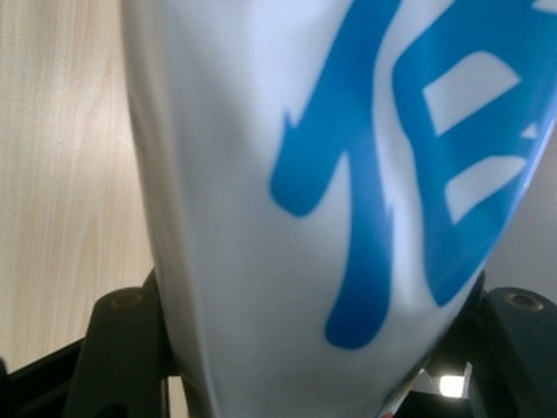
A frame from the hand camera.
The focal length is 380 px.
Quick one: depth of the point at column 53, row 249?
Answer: 17.8 cm
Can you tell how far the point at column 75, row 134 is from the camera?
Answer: 18.2 cm
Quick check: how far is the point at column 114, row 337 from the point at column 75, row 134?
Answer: 15.0 cm
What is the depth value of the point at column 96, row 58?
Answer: 18.8 cm
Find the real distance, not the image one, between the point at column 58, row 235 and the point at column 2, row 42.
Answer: 8.8 cm
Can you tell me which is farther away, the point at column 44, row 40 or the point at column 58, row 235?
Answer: the point at column 58, row 235
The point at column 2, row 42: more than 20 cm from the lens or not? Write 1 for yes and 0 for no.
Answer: 0
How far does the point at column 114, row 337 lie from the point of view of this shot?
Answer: 6.4 cm
